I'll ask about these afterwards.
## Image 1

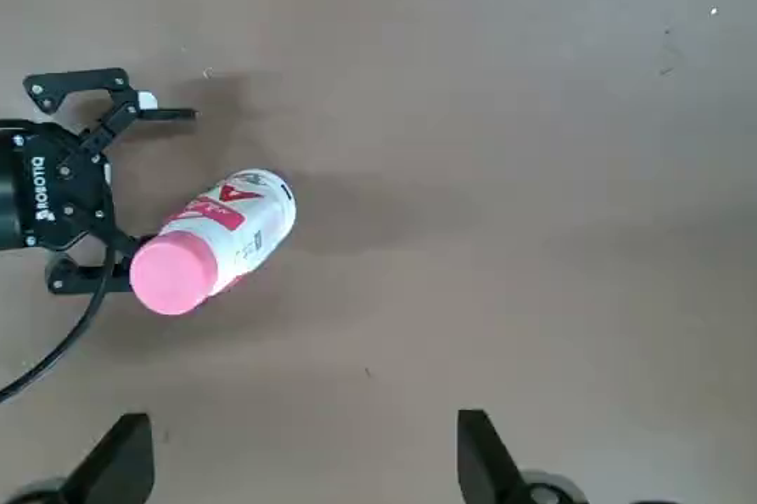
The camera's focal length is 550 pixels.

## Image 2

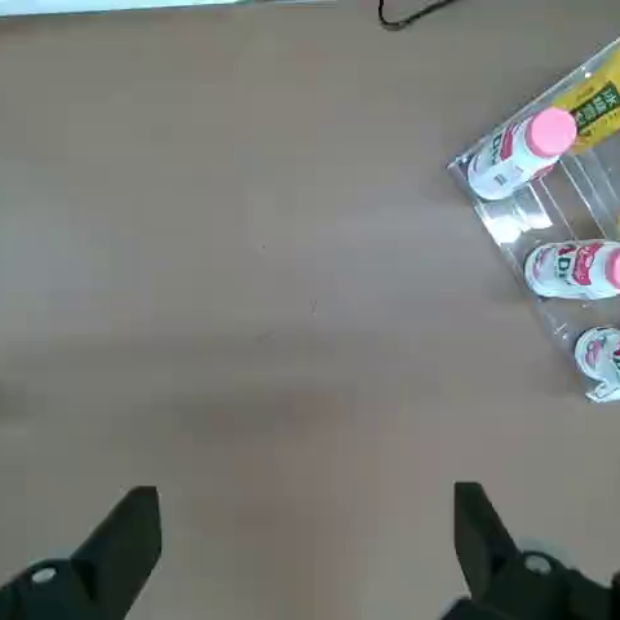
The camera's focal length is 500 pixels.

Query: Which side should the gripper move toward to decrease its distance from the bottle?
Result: right
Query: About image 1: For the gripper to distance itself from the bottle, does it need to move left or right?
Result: right
